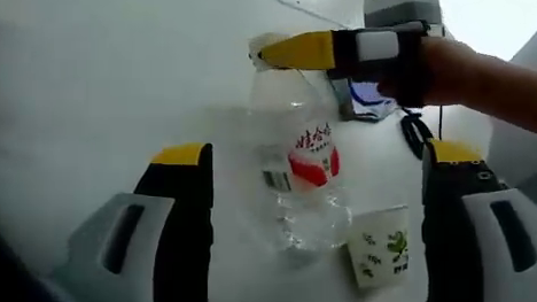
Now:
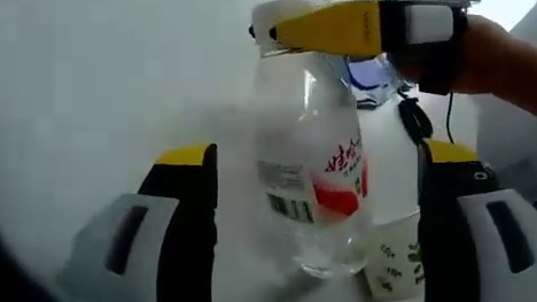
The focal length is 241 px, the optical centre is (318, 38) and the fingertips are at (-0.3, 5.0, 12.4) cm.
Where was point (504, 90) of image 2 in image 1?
[477, 102]
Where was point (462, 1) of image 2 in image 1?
[416, 26]
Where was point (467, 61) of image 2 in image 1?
[434, 77]
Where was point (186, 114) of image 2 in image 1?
[197, 115]
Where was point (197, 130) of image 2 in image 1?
[206, 127]
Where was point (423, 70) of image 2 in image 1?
[397, 86]
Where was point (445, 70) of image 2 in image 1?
[416, 86]
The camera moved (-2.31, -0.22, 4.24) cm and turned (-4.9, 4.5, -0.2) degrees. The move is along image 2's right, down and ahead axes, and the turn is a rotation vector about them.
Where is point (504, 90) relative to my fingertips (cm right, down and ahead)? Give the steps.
Match in image 1: (477, 102)
Lens distortion: too large to triangulate
Depth ≈ 18.0 cm
Right of the camera ≈ 18.2 cm
Down from the camera ≈ 5.0 cm
Offset = (right, down, depth) - fingertips = (18.2, 5.0, 18.0) - (-0.3, 5.0, 12.4) = (18.5, 0.0, 5.6) cm
Between the fingers? no
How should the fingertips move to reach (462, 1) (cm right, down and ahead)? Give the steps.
Match in image 1: (416, 26)
Lens distortion: too large to triangulate
Depth ≈ 15.0 cm
Right of the camera ≈ 10.5 cm
Down from the camera ≈ -2.7 cm
Offset = (right, down, depth) - fingertips = (10.5, -2.7, 15.0) - (-0.3, 5.0, 12.4) = (10.8, -7.7, 2.6) cm
Between the fingers? no
